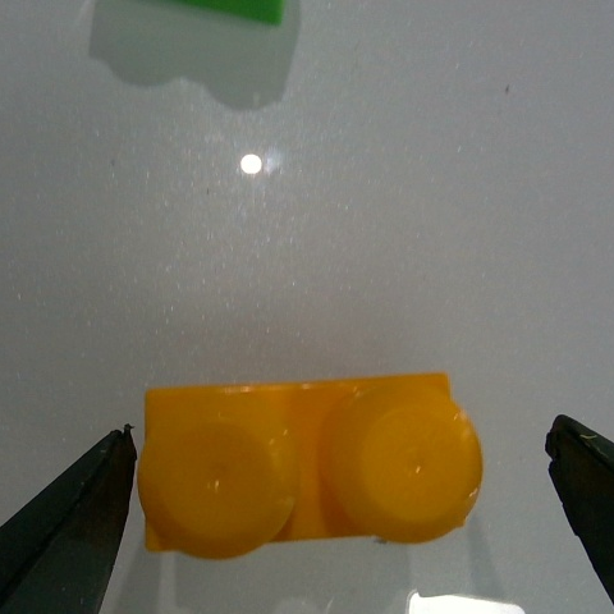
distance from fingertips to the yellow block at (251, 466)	1 in
